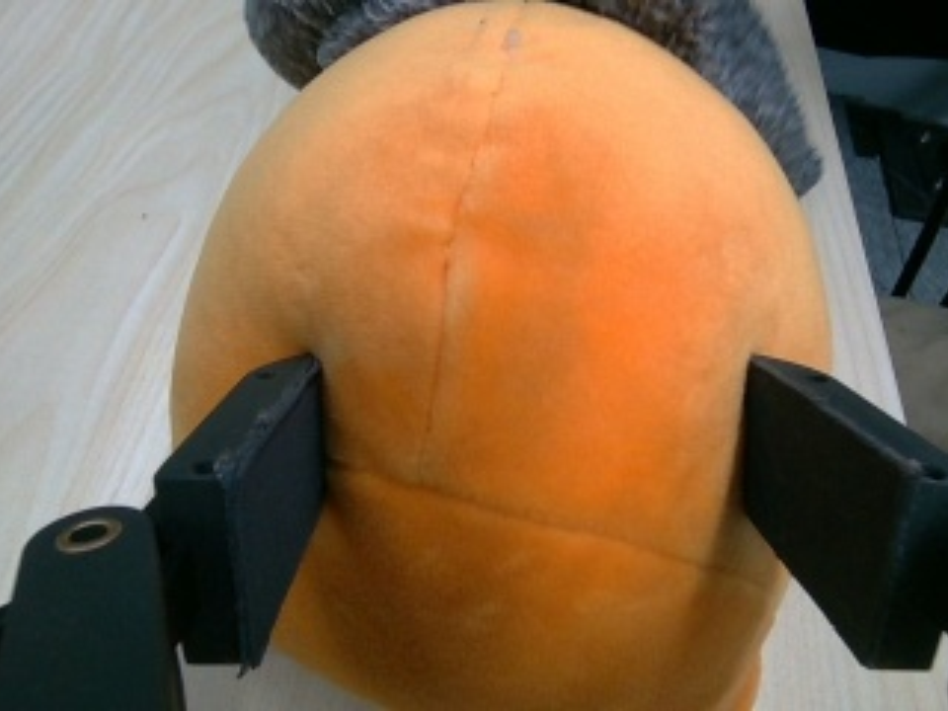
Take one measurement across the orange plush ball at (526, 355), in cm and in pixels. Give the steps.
Actual span ≈ 10.3 cm
Edge pixels: (176, 355), (830, 355)
Apparent span = 830 - 176 = 654 px
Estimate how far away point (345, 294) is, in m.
0.083
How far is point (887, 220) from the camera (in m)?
1.177
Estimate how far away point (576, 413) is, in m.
0.078
